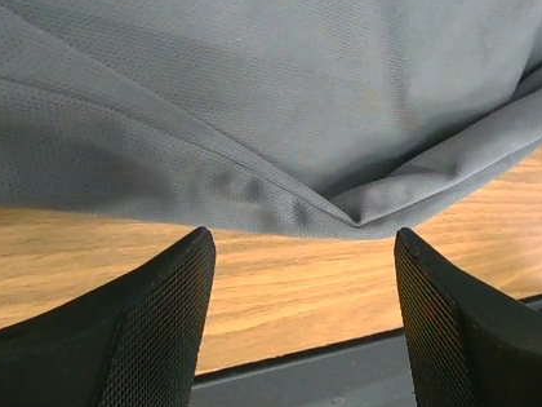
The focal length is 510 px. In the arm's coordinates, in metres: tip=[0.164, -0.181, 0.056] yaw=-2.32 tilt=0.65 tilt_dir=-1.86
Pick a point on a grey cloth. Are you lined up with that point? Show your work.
Grey cloth: at (314, 49)
Spot straight below the gripper: (240, 180)
Error right in the picture ≈ 0.035 m
Error up in the picture ≈ 0.037 m
Picture right, in the arm's axes = (cos(yaw), sin(yaw)) = (cos(-2.32), sin(-2.32)) = (-0.681, -0.732)
Picture up, in the arm's axes = (-sin(yaw), cos(yaw)) = (0.732, -0.681)
Move = error right × picture right + error up × picture up = 0.035 × (-0.681, -0.732) + 0.037 × (0.732, -0.681) = (0.003, -0.051) m
New position = tip + move = (0.164, -0.181) + (0.003, -0.051) = (0.167, -0.232) m
Length of the move = √(0.003² + (-0.051)²) = 0.051 m
Lined up (within 0.02 m)? 0.051 ≥ 0.02, so no
